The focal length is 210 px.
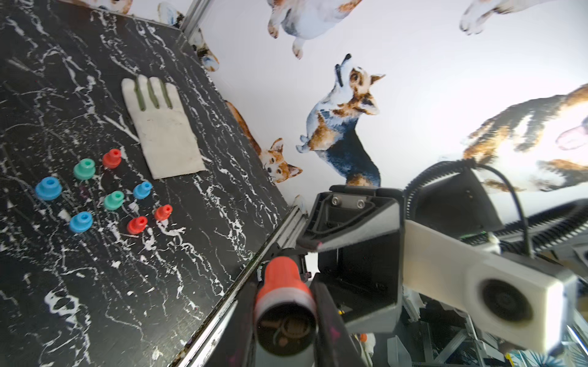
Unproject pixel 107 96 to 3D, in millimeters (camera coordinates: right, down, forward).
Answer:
(-381, -164, 436)

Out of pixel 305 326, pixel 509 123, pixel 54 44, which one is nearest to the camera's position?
pixel 305 326

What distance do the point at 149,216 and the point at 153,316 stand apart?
0.553ft

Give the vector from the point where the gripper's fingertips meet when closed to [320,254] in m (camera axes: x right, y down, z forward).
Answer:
(0.030, 0.015, 0.096)

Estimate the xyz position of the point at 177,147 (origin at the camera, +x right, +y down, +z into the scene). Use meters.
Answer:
(-0.270, -0.073, 0.503)

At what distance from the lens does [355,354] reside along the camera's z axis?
0.188ft

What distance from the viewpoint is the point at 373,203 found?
5.81 inches

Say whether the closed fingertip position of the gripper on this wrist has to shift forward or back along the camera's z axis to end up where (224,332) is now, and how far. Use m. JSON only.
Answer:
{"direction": "back", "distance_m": 0.031}

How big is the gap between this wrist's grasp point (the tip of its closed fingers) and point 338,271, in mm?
105

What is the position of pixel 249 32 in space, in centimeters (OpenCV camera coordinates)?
(-12.2, -43.6, 65.3)

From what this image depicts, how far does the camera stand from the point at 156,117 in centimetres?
48.8

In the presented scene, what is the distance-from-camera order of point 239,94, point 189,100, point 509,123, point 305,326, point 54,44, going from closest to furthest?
point 305,326
point 54,44
point 509,123
point 189,100
point 239,94

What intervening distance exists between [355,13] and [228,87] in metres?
0.459

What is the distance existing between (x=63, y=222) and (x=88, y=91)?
25.2 cm

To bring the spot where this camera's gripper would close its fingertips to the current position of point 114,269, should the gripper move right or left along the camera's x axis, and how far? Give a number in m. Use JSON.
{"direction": "left", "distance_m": 0.285}

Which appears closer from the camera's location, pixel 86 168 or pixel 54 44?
pixel 86 168

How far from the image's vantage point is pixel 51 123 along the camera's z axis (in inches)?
13.84

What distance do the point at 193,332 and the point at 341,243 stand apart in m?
0.416

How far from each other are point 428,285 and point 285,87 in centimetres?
62.8

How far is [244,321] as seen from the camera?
0.068 metres

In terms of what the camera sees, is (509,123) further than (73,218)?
Yes

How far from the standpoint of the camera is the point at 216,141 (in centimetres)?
61.5

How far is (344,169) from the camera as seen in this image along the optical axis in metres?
0.669

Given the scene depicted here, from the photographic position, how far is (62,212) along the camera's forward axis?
1.048 feet

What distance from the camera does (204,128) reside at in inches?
23.69

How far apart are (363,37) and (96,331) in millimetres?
760

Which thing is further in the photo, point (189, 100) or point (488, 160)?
point (189, 100)
